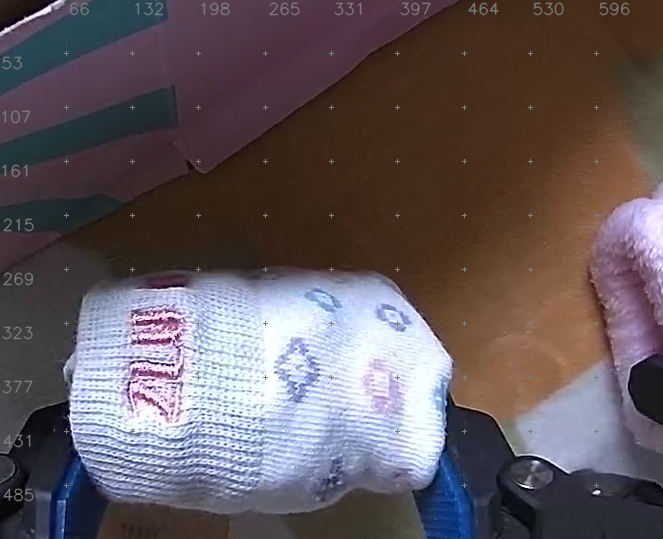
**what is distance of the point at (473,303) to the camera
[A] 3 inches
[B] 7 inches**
[B] 7 inches

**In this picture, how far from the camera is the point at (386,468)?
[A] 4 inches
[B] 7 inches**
[A] 4 inches

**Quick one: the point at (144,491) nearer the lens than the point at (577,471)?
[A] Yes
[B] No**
[A] Yes

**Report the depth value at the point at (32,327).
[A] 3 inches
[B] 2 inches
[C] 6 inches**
[C] 6 inches

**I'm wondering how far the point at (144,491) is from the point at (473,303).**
4 inches

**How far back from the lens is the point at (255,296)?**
4 inches

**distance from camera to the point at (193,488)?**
3 inches

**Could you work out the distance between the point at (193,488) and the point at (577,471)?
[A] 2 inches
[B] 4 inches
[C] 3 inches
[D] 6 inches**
[D] 6 inches

